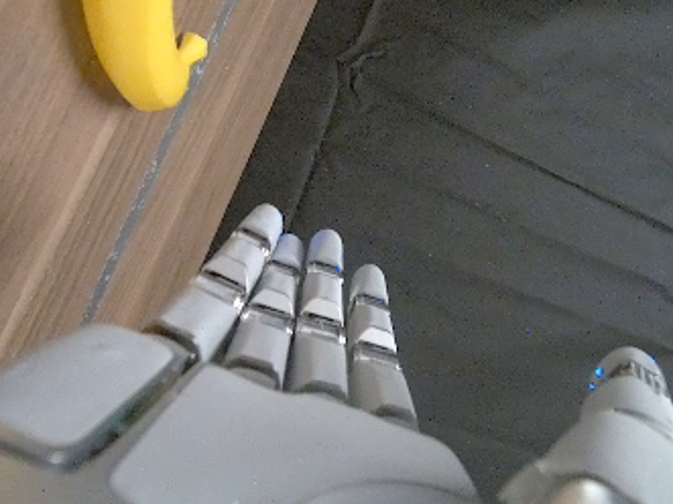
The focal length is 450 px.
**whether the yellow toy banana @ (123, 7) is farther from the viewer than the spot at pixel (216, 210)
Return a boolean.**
False

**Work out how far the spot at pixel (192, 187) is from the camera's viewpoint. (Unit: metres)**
0.449 m

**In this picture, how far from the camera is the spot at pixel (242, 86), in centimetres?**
47.7 cm

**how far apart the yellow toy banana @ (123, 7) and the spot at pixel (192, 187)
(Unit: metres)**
0.251 m

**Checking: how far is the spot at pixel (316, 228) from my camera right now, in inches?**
24.8 in

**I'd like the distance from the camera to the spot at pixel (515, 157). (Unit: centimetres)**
66.2 cm

